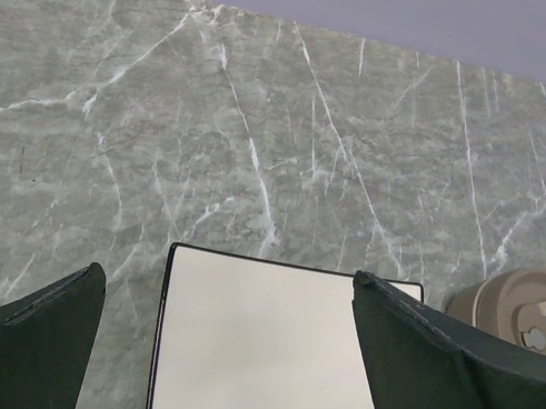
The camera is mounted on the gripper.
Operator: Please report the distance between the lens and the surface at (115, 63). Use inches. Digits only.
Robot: 14.7
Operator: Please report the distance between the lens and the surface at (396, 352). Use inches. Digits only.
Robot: 4.2
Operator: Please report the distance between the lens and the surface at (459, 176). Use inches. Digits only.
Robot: 19.5
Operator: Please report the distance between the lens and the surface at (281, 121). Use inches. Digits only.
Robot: 16.6
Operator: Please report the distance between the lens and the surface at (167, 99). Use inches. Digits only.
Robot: 14.9
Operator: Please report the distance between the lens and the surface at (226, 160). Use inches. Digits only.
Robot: 14.8
